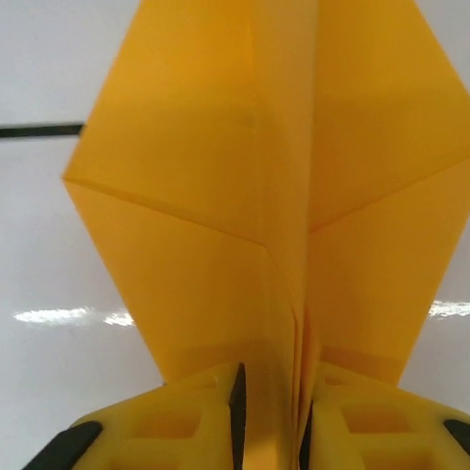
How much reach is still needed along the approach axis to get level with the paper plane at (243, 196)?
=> Around 29 millimeters to go.
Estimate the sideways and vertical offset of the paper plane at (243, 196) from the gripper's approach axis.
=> It's 7 millimeters to the left and 37 millimeters up.
